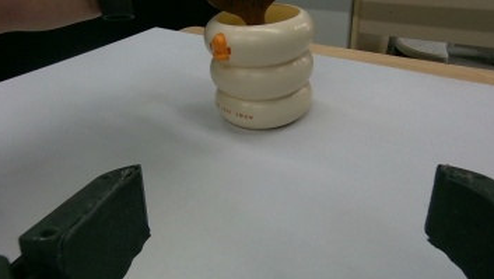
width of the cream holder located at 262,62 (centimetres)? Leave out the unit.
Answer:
10
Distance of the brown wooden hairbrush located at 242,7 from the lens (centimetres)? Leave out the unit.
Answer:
27
